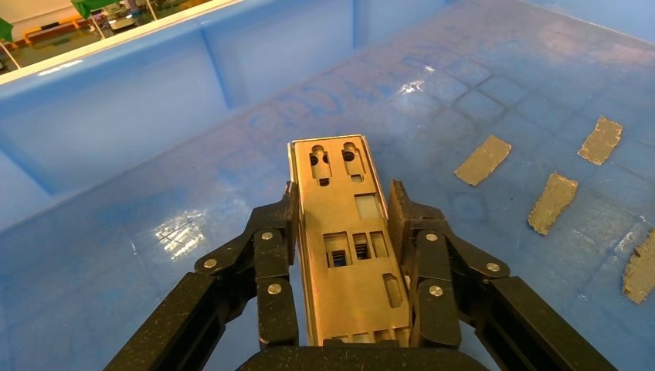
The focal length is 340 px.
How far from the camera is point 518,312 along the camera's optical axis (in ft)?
0.286

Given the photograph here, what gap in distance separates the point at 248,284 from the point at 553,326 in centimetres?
9.0

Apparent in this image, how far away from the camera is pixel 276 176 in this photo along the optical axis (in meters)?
0.216

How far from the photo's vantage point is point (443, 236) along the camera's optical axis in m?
0.118

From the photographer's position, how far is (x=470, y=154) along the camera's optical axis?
0.219 metres

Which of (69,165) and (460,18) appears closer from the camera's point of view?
(69,165)

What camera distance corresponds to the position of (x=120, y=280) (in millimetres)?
178

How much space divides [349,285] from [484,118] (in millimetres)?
172

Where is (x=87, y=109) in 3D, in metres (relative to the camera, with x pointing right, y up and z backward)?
(-0.141, 0.047, -0.196)

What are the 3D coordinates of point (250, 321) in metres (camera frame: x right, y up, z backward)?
(-0.037, -0.064, -0.162)

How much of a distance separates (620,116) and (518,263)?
0.499 feet

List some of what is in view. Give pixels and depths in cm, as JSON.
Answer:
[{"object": "tray floor", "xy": [193, 178], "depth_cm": 21.9}]

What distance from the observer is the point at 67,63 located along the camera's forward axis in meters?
0.181

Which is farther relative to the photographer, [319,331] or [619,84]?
[619,84]

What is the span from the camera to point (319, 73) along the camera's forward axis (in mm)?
283

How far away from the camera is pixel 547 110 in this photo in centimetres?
24.1

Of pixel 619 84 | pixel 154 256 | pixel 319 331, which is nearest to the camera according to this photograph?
pixel 319 331

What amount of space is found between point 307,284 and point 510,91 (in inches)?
8.74
